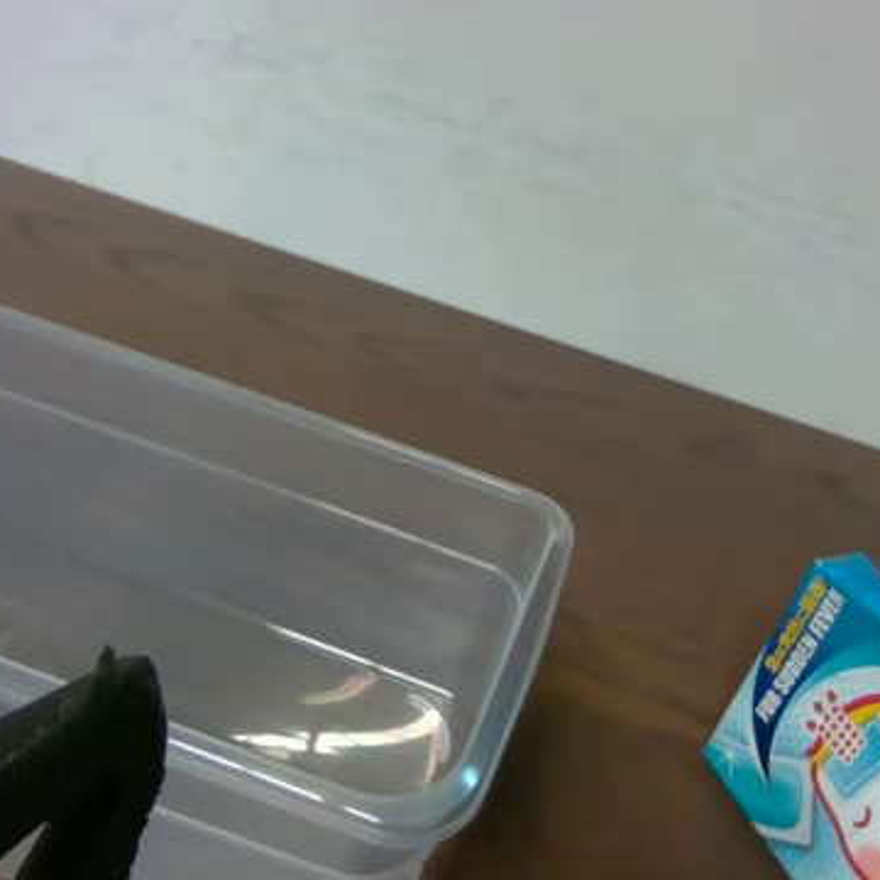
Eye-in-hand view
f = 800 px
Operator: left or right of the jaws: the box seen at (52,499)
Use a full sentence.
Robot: The side of the gripper that the box seen at (52,499) is on is the left.
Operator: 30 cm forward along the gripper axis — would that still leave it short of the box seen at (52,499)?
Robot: No.
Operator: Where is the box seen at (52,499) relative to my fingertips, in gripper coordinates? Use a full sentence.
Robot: The fingertips will meet the box seen at (52,499) after a gripper-frame move of 19.3 cm left, 7.6 cm down and 19.1 cm forward.
